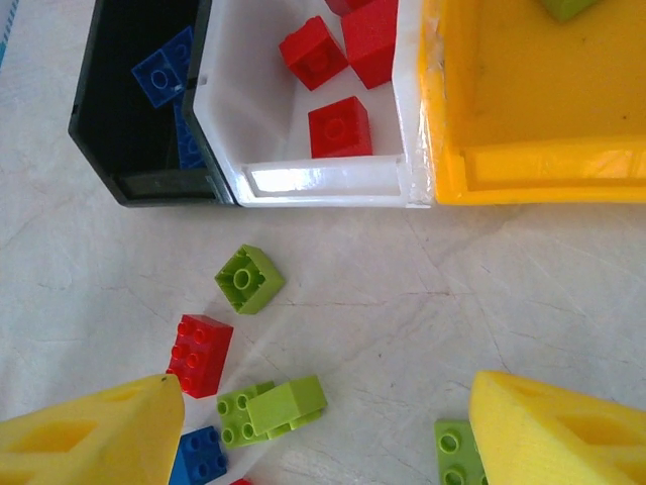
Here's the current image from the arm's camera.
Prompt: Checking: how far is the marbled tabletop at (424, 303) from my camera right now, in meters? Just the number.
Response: 0.215

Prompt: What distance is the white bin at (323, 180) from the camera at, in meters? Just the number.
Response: 0.211

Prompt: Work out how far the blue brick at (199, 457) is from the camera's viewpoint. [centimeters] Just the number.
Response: 24.5

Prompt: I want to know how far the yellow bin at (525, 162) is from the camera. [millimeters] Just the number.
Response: 162

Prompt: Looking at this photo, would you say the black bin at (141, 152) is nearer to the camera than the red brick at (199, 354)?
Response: no

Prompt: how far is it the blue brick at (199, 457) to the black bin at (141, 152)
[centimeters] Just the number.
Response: 22.4

